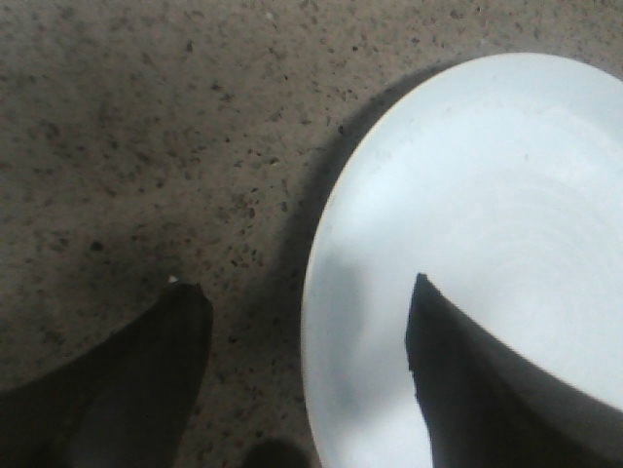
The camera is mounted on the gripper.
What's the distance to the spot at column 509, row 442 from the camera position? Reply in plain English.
Its depth is about 7.5 cm.
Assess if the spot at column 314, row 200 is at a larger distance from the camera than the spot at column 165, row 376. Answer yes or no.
yes
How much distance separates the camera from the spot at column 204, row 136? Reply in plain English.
That's 14.5 cm.
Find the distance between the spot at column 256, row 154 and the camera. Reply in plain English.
Maybe 14.9 cm.
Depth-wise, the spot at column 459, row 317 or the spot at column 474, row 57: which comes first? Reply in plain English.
The spot at column 459, row 317, by the look of it.
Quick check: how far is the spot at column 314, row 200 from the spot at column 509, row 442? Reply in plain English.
9.3 cm
